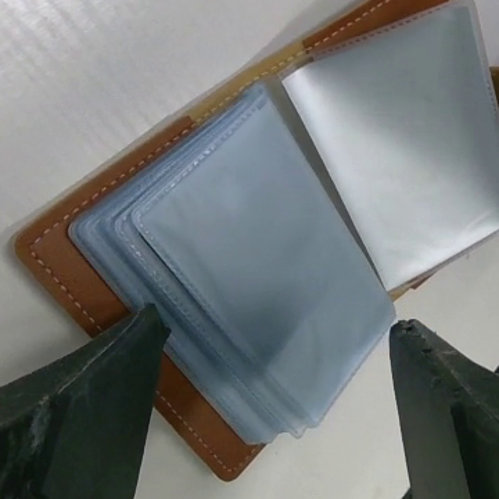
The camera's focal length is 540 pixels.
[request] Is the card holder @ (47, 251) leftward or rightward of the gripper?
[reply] left
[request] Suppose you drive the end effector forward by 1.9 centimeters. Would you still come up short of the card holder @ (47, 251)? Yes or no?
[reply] no
